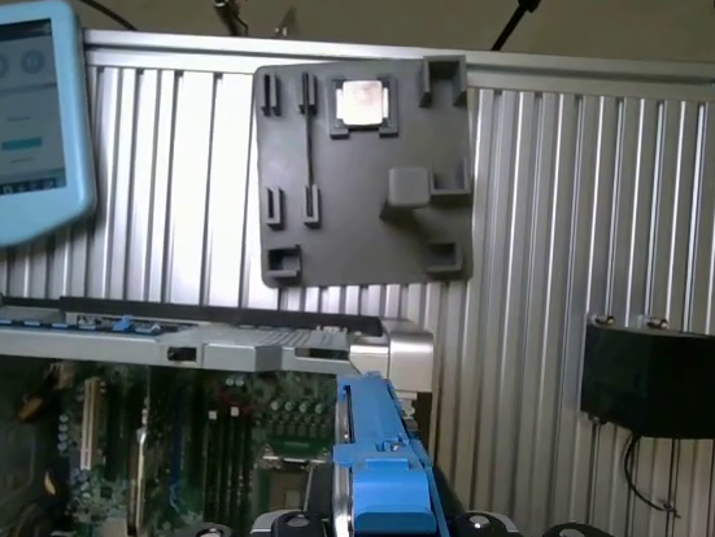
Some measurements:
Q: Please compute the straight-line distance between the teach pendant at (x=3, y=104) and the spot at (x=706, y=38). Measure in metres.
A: About 1.591 m.
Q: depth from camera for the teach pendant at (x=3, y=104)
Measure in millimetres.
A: About 472 mm.
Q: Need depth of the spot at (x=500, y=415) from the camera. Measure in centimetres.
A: About 50.4 cm.
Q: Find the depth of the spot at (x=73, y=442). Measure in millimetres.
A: About 473 mm.
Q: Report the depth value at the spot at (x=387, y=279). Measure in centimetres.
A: About 50.1 cm.
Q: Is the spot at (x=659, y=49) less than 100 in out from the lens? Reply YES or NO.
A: YES.
